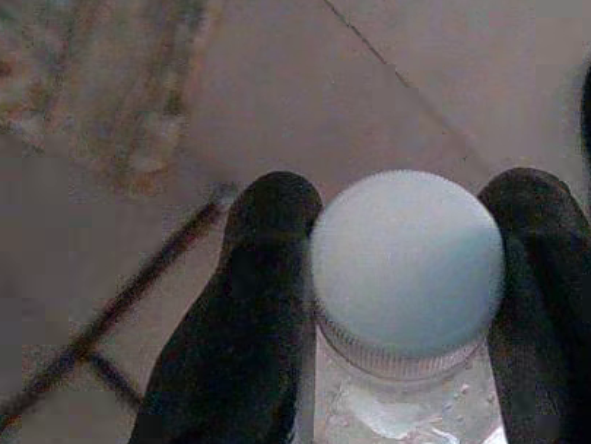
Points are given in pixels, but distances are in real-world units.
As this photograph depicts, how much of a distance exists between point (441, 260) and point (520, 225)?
0.01 m

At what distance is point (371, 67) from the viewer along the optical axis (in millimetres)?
597

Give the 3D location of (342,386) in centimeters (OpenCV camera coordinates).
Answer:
(0.7, 2.5, 9.2)

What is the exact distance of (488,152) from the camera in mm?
590

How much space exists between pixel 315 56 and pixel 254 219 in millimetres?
555

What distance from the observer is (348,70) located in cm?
60.5

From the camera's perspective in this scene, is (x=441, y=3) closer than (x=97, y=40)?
Yes

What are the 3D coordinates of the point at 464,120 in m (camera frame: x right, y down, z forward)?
(0.172, -0.103, 0.587)

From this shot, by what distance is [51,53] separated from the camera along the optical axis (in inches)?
27.05

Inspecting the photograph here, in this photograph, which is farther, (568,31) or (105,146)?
(105,146)

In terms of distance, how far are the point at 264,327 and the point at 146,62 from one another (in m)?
0.64

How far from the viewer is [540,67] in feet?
1.80

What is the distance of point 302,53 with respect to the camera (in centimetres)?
61.4

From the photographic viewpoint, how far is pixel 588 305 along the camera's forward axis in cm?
6.4

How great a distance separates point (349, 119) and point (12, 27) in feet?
1.30

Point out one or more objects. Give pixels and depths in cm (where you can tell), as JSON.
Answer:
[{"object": "clear plastic bottle", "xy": [404, 408]}, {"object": "patterned rug", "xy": [88, 8], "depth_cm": 65.5}, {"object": "white screw cap", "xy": [407, 262], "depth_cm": 8.0}]

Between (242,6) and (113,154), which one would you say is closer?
(242,6)

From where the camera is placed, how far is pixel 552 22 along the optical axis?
53.2 cm
